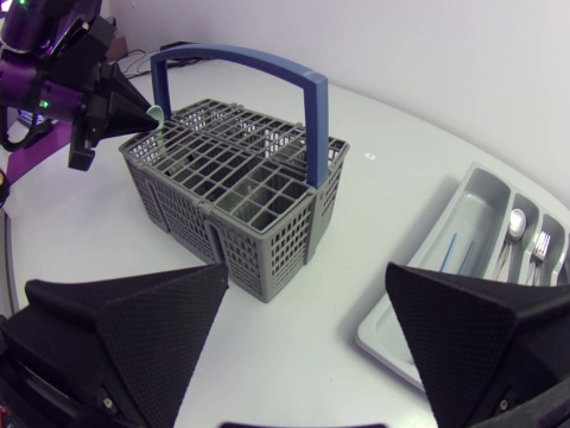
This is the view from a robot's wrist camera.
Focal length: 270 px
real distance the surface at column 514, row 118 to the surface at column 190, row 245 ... 68.7 cm.
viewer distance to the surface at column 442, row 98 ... 53.1 cm.
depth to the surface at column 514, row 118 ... 42.0 cm.
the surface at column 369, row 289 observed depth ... 28.3 cm.
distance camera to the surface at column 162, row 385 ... 5.6 cm.
